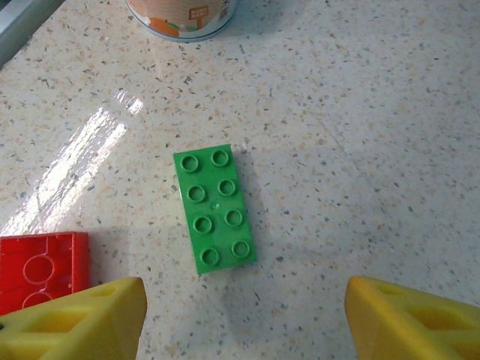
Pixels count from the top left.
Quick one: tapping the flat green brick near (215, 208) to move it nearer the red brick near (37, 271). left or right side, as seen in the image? right
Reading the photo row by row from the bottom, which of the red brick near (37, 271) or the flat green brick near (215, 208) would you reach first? the red brick
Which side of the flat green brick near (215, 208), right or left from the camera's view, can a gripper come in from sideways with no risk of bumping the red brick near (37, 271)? right
